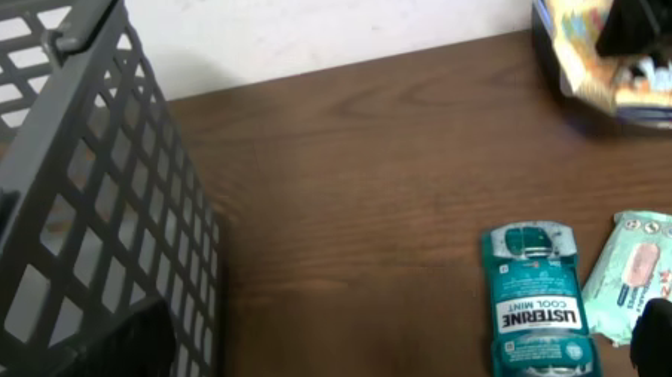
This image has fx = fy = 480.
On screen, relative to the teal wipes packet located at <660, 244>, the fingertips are lower.
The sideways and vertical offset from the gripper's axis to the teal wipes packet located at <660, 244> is 20.3 cm right and 15.4 cm down.
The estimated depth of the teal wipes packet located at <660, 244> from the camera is 37.2 cm.
